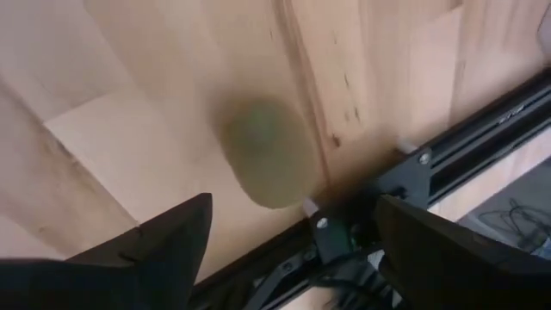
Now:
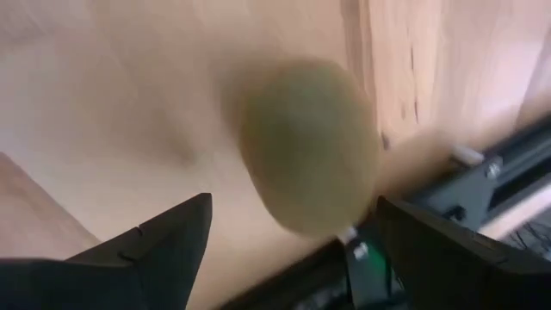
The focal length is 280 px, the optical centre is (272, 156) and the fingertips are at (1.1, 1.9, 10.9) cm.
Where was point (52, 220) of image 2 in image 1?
[105, 204]
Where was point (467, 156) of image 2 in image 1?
[406, 148]
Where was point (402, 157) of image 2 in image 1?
[353, 150]
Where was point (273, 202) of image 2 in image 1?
[249, 189]
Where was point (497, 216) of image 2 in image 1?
[440, 198]
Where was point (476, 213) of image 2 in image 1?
[420, 194]
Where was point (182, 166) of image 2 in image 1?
[189, 164]
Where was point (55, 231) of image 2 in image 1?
[105, 210]
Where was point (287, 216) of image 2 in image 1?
[259, 197]
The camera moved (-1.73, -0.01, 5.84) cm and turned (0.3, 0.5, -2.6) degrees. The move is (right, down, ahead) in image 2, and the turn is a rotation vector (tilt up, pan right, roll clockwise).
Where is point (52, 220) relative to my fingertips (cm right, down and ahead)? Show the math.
In image 1: (105, 204)
Lens distortion: small
Corrected for the turn = (105, 204) rotated by (-0.3, -0.5, 2.6) degrees = (99, 198)
Parallax in x = 99 − 52 = 47 px
Pixels from centre = 99 − 272 = -173 px
Depth = (focal length × move right − pixels from centre × move ahead) / parallax = (280 × (-1.73) − (-173) × 5.84) / 47 = (-484.4 − (-1010.32)) / 47 = 525.92 / 47 = 11.2 cm
Right of the camera ≈ -9.0 cm
Down from the camera ≈ 2.6 cm
Offset = (right, down, depth) − fingertips = (-9.0, 2.6, 11.2) − (1.1, 1.9, 10.9) = (-10.1, 0.7, 0.3) cm
Between the fingers? no
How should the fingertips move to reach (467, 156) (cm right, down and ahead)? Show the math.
In image 1: (406, 148)
Lens distortion: small
Corrected for the turn = (406, 148) rotated by (-0.3, -0.5, 2.6) degrees = (403, 156)
Parallax in x = 403 − 467 = -64 px
Pixels from centre = 403 − 272 = 131 px
Depth = (focal length × move right − pixels from centre × move ahead) / parallax = (280 × (-1.73) − 131 × 5.84) / (-64) = (-484.4 − 765.04) / (-64) = -1249.44 / (-64) = 19.5 cm
Right of the camera ≈ 13.8 cm
Down from the camera ≈ 0.0 cm
Offset = (right, down, depth) − fingertips = (13.8, 0.0, 19.5) − (1.1, 1.9, 10.9) = (12.7, -1.9, 8.6) cm
Between the fingers? no
